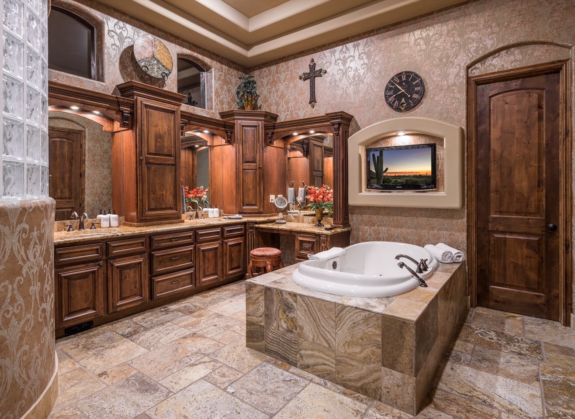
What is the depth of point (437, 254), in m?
3.178
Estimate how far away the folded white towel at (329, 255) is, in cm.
300.6
